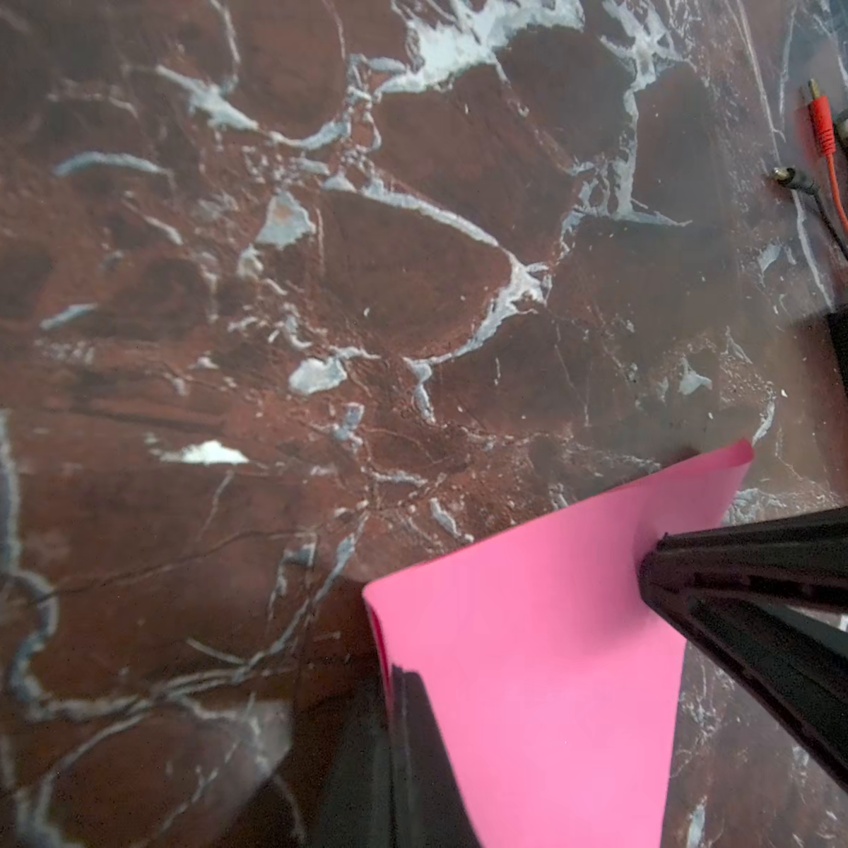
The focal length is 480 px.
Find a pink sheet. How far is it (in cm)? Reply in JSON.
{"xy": [532, 640], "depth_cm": 12.4}
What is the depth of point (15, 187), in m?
0.08
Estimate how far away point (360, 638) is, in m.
0.10
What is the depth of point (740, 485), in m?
0.20
